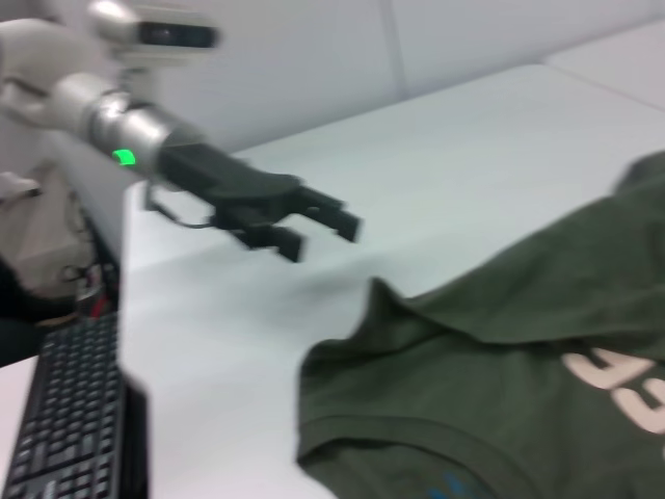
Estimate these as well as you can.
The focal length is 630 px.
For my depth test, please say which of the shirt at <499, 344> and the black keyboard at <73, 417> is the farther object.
The black keyboard
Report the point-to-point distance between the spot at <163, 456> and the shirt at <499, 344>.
232 millimeters
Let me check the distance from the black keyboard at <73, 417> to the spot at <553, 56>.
786 millimeters
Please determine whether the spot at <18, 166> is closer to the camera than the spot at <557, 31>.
No
